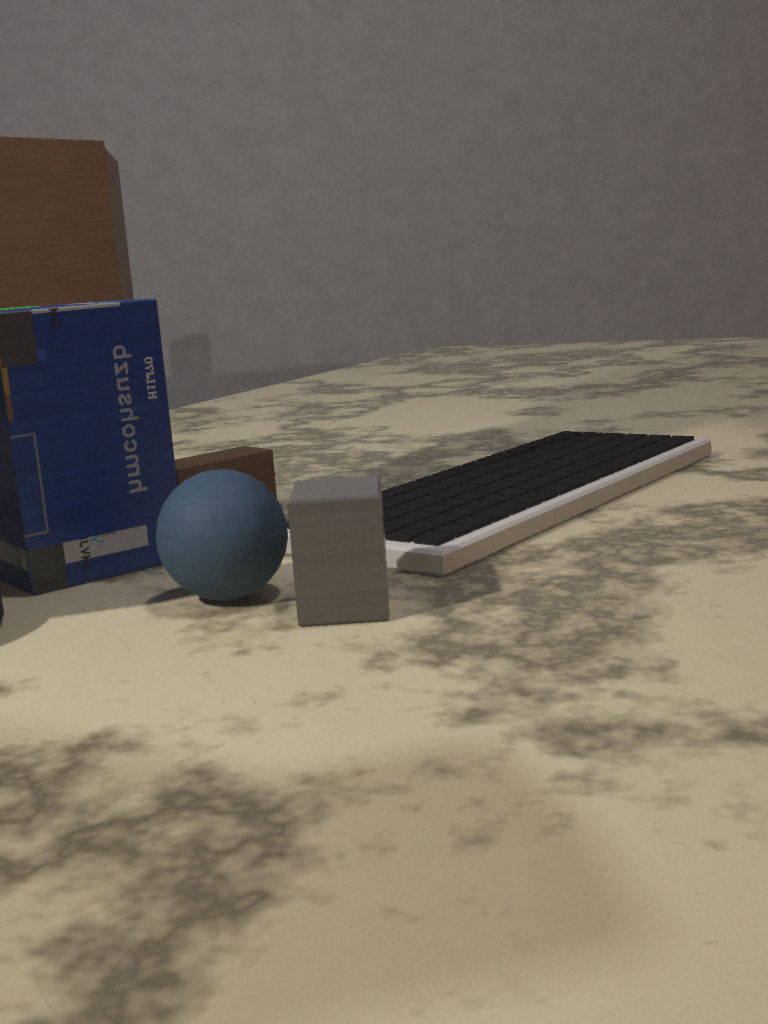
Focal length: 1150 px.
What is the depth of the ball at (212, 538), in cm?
57.1
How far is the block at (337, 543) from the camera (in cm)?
57.1
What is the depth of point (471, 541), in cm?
62.3
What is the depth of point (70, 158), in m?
1.461
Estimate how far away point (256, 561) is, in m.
0.566
